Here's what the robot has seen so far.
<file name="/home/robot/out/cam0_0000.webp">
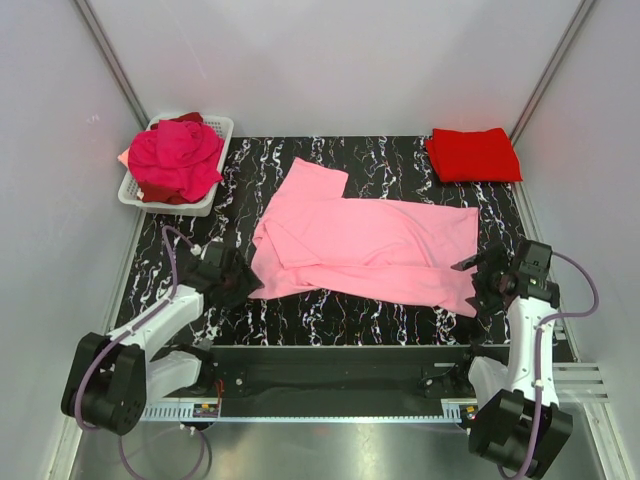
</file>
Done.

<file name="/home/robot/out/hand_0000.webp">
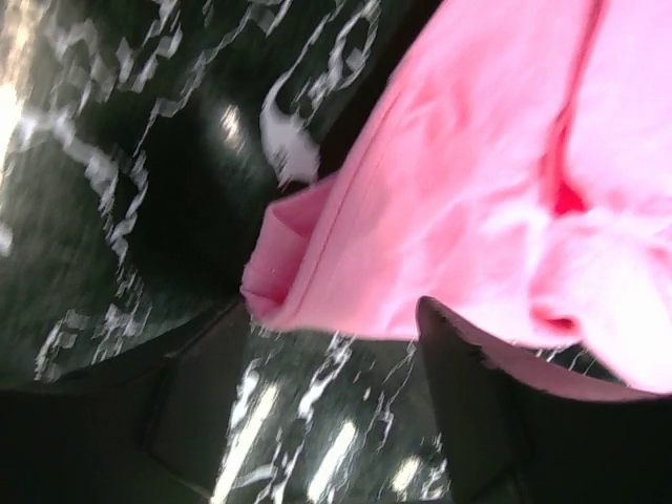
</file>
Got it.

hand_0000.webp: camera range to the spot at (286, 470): 0.206 m
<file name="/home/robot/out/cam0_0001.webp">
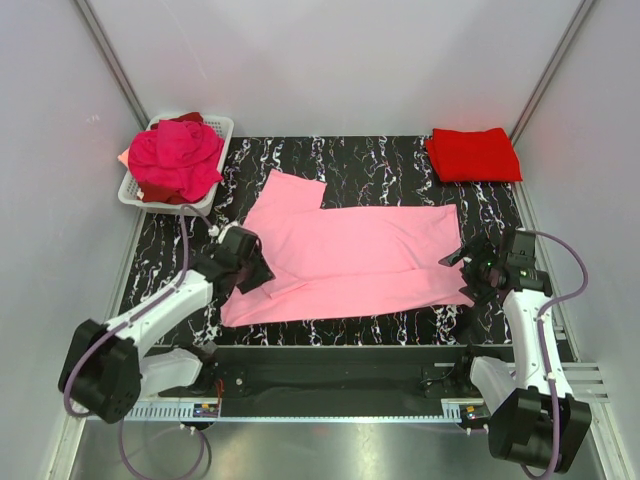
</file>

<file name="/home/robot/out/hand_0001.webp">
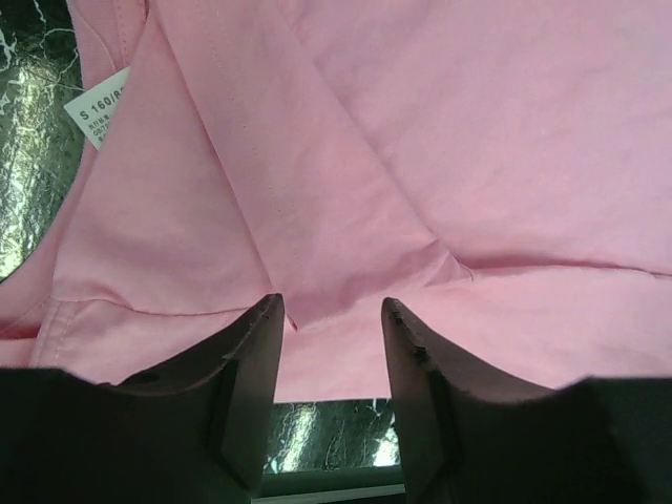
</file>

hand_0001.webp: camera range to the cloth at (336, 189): 0.199 m
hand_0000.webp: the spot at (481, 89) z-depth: 0.143 m
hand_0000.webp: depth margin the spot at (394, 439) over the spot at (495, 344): 0.134 m
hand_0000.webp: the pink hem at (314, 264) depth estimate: 0.141 m
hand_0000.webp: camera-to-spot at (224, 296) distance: 0.148 m
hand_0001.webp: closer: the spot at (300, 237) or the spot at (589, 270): The spot at (300, 237)
